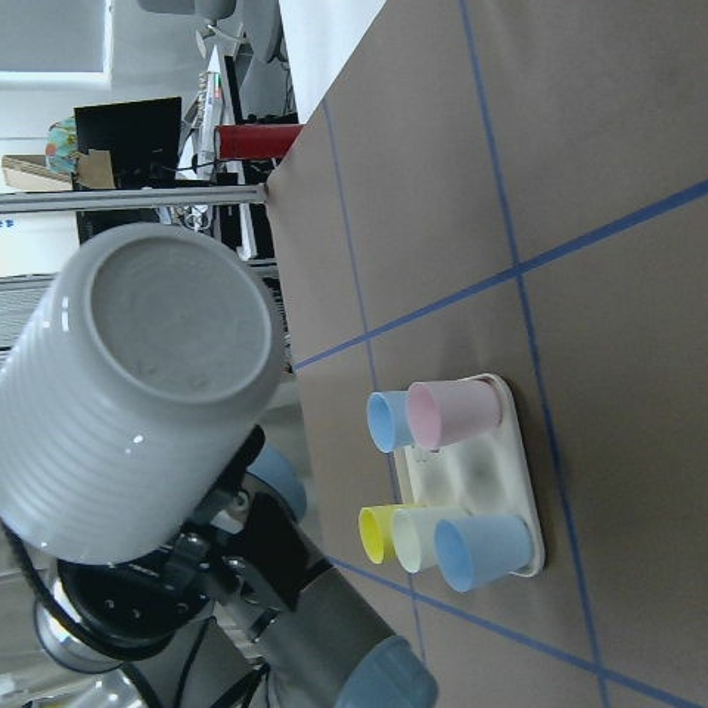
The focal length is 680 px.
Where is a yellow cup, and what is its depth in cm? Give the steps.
Position in the image: (373, 516)
Endpoints: (385, 505), (385, 559)
Size in the image = 559 − 505 = 54 px
Real size ≈ 7.2 cm
Distance from the camera = focal length × real size / size in the image = 680 × 7.2 / 54 = 90.7 cm
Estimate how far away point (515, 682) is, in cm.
79.5
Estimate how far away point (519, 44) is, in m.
0.65
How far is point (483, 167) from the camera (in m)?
0.73
